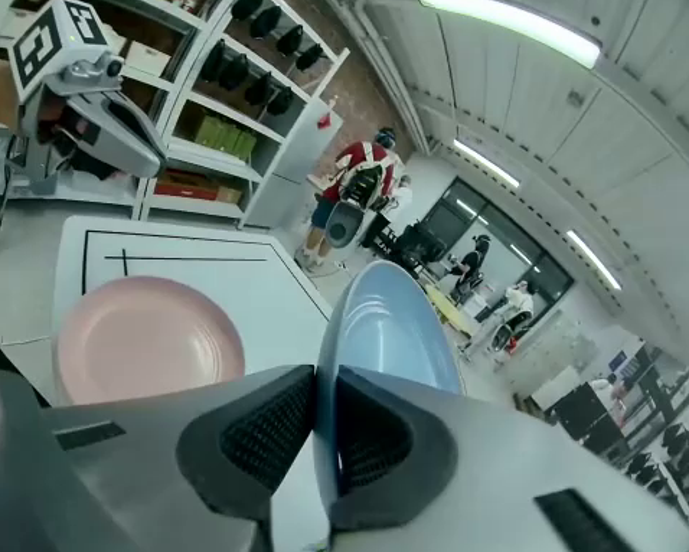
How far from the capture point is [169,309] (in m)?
0.294

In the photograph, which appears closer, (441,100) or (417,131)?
(441,100)

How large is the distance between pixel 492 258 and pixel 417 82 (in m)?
3.762

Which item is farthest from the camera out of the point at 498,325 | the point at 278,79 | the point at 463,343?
the point at 463,343

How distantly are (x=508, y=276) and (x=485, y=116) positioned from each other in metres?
3.307

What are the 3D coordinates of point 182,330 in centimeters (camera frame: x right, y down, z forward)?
(-25.8, 9.3, 29.6)

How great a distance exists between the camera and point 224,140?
1544 millimetres

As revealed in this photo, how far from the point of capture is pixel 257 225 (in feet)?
7.778

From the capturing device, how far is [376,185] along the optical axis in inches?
76.08

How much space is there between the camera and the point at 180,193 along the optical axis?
4.944 feet

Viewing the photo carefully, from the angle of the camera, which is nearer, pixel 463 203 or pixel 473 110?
pixel 473 110

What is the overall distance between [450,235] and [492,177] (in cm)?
154.8

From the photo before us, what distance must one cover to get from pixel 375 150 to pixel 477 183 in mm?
3558

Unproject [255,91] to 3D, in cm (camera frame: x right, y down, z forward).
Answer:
(-59.9, -129.5, 115.9)

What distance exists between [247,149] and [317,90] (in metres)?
0.853

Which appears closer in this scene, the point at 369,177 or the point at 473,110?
the point at 369,177

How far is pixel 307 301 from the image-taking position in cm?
59.1

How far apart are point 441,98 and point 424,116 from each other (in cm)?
93.6

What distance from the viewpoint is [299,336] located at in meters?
0.475

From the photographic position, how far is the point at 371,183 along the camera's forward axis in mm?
1923

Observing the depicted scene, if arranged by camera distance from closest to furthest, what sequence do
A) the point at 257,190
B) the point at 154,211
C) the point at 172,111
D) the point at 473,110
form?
the point at 172,111 → the point at 154,211 → the point at 257,190 → the point at 473,110

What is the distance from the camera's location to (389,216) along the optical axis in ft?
13.705

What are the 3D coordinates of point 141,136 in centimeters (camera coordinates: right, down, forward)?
(-18.7, -12.9, 13.0)
